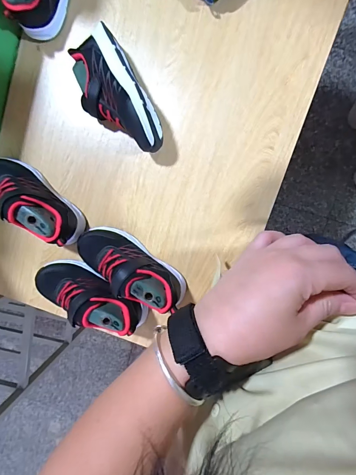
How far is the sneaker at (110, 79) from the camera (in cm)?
44.1
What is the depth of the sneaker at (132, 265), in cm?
46.5
